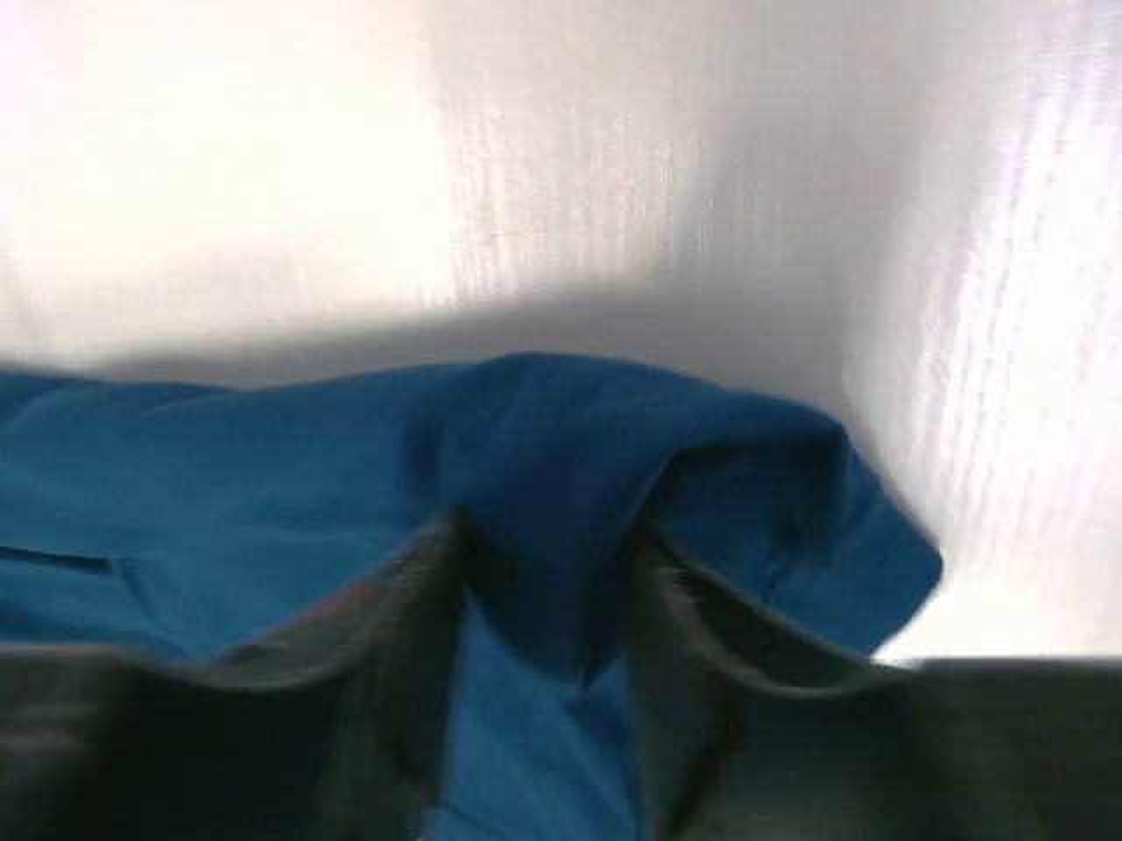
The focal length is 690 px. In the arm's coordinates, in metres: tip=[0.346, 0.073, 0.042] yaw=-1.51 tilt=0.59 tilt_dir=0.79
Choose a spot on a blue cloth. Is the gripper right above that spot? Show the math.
Blue cloth: at (177, 517)
Where the gripper would land: (543, 519)
Gap right in the image ≈ -0.113 m
Gap up in the image ≈ -0.027 m
Image right, in the arm's axes = (cos(yaw), sin(yaw)) = (cos(-1.51), sin(-1.51)) = (0.061, -0.998)
Image up, in the arm's axes = (-sin(yaw), cos(yaw)) = (0.998, 0.061)
Move = gap right × image right + gap up × image up = -0.113 × (0.061, -0.998) + (-0.027) × (0.998, 0.061) = (-0.034, 0.111) m
New position = tip + move = (0.346, 0.073) + (-0.034, 0.111) = (0.312, 0.184) m
Distance to move = √((-0.034)² + 0.111²) = 0.116 m
Lined up (within 0.02 m)? 0.116 ≥ 0.02, so no
